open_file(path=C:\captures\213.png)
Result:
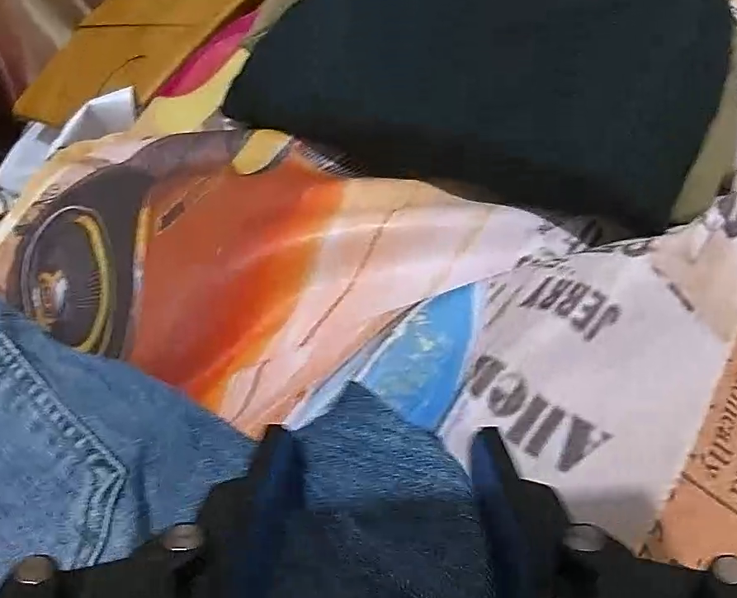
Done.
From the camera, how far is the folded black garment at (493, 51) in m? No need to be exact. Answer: 0.20 metres.
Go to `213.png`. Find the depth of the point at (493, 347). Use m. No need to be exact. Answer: 0.14 metres.
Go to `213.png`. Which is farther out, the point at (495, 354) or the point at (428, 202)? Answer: The point at (428, 202).
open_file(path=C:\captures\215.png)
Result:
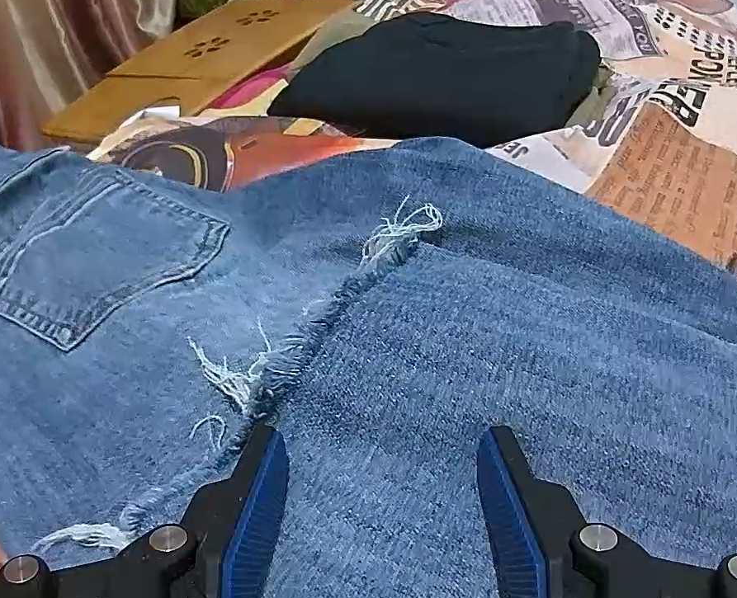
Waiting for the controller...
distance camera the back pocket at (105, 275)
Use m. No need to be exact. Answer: 0.20 metres.
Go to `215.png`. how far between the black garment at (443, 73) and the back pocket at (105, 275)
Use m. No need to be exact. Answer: 0.30 metres.
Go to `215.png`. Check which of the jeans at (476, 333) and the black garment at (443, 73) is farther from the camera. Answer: The black garment.
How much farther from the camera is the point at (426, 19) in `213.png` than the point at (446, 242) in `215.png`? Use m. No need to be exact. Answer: 0.04 metres.
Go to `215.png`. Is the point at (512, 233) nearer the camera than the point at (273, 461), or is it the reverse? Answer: The point at (273, 461).
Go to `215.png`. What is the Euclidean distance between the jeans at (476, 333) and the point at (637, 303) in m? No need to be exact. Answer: 0.06 metres.
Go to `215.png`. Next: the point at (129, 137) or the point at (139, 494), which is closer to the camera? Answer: The point at (139, 494).
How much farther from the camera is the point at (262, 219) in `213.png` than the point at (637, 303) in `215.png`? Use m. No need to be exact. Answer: 0.06 metres.
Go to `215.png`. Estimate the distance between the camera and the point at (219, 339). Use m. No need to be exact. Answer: 0.16 metres.
